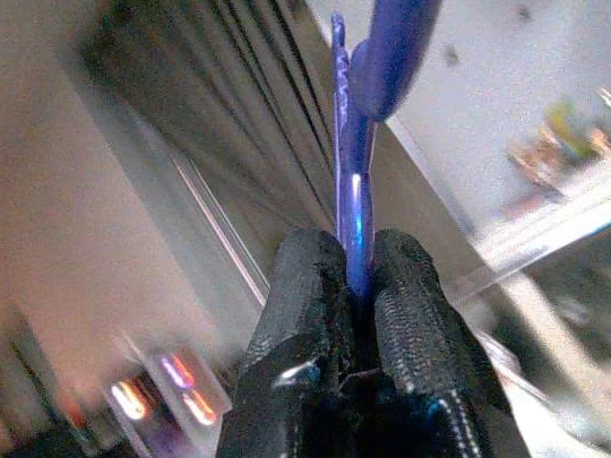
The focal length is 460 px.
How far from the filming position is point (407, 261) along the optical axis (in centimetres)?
8.0

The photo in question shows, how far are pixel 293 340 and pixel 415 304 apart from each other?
2.0 centimetres

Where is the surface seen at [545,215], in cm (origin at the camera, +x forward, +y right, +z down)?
(94.9, 50.6, -2.8)

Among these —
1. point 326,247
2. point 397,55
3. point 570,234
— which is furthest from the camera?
point 570,234

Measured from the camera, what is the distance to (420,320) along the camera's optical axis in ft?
0.22

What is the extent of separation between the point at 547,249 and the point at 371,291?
100.5cm

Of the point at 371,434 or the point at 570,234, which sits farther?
the point at 570,234

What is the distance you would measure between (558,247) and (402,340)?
1011 mm

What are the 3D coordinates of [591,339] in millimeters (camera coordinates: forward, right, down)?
(1000, 633, 246)

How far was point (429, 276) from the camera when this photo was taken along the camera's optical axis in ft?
0.25

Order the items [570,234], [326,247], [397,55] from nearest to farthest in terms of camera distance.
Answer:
[397,55] → [326,247] → [570,234]

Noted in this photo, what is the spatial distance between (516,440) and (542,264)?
3.382 feet

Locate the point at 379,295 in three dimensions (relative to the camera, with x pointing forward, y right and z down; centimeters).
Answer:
(7.4, 1.2, 1.1)

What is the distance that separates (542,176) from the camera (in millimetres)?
1110

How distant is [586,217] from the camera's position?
2.968 feet

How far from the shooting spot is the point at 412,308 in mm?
68

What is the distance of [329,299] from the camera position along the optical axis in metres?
0.07

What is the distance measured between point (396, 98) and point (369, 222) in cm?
2.4

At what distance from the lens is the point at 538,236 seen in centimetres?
95.5

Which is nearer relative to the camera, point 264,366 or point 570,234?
point 264,366

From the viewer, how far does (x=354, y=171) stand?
0.259 feet

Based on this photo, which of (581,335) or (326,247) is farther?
(581,335)

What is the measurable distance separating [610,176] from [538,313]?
0.32 meters
